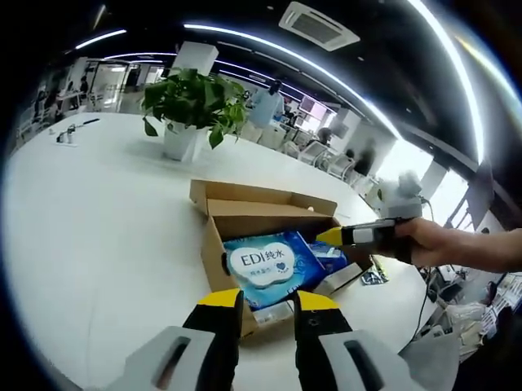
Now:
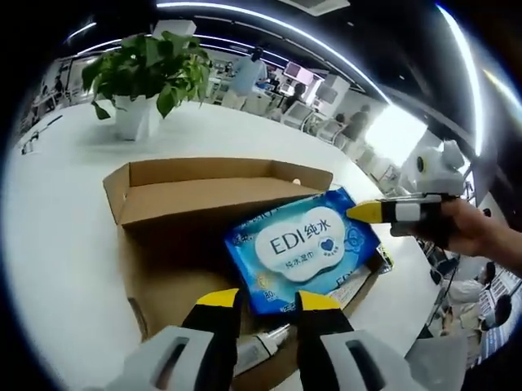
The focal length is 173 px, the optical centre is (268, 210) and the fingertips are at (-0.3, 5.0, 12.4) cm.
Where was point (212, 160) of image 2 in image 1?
[251, 188]
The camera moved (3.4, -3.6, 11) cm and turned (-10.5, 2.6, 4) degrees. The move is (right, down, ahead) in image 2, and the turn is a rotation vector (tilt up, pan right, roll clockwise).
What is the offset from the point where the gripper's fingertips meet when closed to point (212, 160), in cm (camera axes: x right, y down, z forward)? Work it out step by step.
In image 1: (251, 188)
Lens distortion: too large to triangulate
Depth ≈ 29.0 cm
Right of the camera ≈ -10.1 cm
Down from the camera ≈ -8.9 cm
From the fingertips = (right, down, depth) − fingertips = (-10.1, -8.9, 29.0) − (-0.3, 5.0, 12.4) = (-9.8, -13.9, 16.6) cm
Would the fingertips close on that exact spot? no
